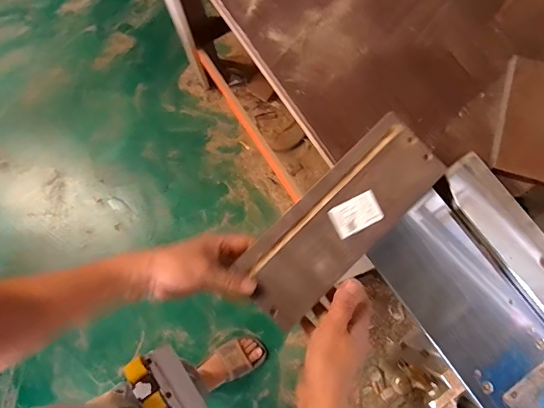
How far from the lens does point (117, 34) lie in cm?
162.6

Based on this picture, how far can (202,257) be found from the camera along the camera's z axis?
497 mm

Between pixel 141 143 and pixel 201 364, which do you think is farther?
pixel 141 143

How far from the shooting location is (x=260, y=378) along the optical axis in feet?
4.329

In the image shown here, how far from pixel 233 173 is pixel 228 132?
0.509ft

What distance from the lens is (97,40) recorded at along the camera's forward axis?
63.71 inches

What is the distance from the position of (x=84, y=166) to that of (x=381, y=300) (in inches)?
45.09

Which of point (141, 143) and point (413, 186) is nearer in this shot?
point (413, 186)

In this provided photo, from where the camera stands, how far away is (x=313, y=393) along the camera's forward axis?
0.422m

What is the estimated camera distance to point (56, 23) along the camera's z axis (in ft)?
5.330

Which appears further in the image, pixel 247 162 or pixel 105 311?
pixel 247 162

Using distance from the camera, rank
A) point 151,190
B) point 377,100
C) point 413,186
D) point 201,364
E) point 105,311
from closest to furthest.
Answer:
point 105,311, point 413,186, point 377,100, point 201,364, point 151,190

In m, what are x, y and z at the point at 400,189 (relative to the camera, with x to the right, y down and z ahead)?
(0.167, -0.019, 0.527)

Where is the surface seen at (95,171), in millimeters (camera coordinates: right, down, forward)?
(-633, -116, 1501)

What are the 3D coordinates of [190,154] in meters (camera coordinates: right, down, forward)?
(-0.295, -0.180, 1.501)

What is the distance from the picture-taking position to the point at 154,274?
18.99 inches

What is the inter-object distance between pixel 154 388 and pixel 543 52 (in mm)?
765

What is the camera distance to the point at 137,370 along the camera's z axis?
20.96 inches

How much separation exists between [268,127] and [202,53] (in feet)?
1.135

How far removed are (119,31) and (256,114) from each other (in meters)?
0.646

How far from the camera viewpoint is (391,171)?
0.529m

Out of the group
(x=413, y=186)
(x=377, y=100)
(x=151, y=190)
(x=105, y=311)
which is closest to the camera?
(x=105, y=311)

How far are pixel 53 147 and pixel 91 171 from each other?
0.175m
